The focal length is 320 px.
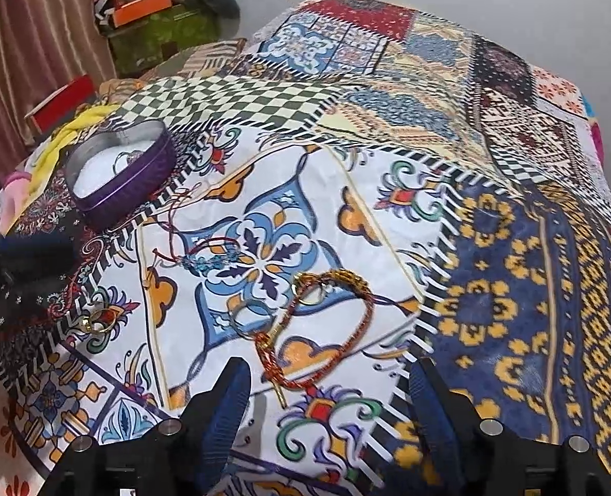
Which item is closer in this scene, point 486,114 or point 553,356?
point 553,356

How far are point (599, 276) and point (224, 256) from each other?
0.745 ft

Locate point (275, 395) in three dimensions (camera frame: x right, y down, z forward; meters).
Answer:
(-0.015, 0.068, 0.136)

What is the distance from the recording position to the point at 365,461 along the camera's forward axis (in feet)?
0.305

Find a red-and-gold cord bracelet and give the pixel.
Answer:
(321, 327)

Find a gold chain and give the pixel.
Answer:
(347,275)

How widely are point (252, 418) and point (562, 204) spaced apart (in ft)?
0.794

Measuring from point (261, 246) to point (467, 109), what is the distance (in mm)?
434

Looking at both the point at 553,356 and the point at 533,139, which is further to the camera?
the point at 533,139

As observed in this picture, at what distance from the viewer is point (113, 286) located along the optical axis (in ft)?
0.575

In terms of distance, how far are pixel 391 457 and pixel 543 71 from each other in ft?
2.668

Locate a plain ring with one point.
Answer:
(251, 311)

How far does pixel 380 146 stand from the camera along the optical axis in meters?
0.213

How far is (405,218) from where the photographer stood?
0.185 m

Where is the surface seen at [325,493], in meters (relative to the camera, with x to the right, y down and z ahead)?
(0.006, 0.089, 0.090)

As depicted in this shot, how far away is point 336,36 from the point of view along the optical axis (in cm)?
52.8

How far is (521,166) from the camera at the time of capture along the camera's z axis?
0.908 feet

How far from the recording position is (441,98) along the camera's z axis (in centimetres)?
37.0

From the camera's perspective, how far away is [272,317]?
0.165m

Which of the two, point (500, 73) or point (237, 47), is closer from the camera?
point (500, 73)

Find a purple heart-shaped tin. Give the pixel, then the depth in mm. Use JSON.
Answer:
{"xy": [123, 181], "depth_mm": 200}

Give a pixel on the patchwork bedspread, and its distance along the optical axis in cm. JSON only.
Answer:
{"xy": [516, 265], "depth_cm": 14.5}
